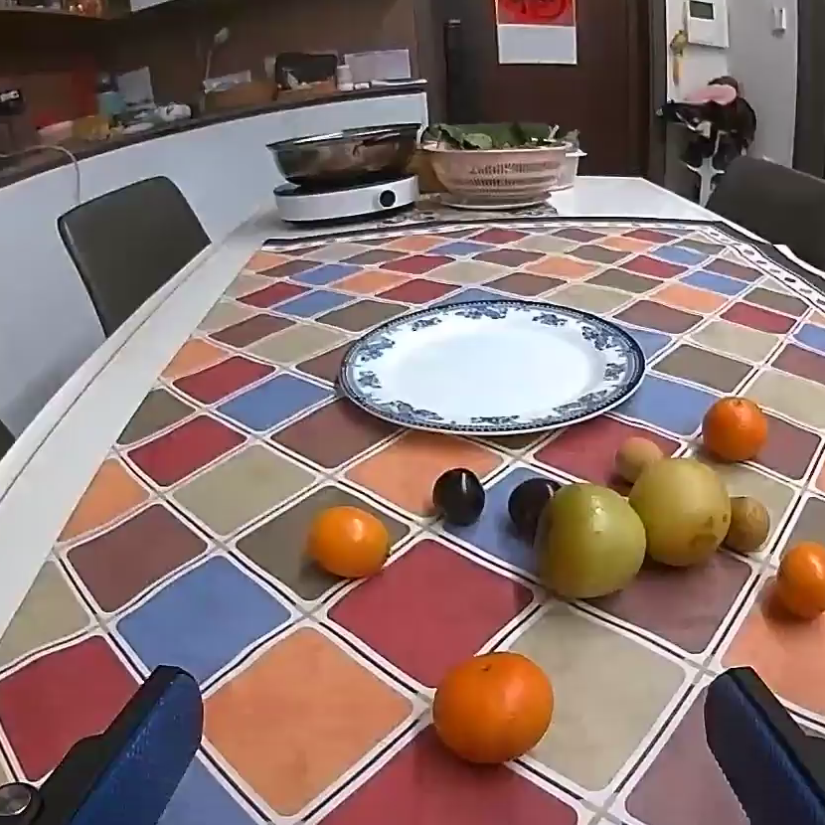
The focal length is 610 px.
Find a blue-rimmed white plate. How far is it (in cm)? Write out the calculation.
Position in the image: (485, 363)
Edges: (340, 371), (645, 361)
Size in the image = √((645 - 340)² + (371 - 361)²) = 305 px
Physical size ≈ 21.7 cm
Distance = focal length · physical size / size in the image = 610 · 21.7 / 305 = 43.4 cm
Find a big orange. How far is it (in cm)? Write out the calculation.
Position in the image: (496, 700)
Edges: (433, 708), (552, 708)
Size in the image = 552 - 433 = 119 px
Physical size ≈ 3.9 cm
Distance = focal length · physical size / size in the image = 610 · 3.9 / 119 = 20.0 cm
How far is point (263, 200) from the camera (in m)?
1.903
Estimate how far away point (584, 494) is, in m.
0.245
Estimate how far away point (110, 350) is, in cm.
55.2
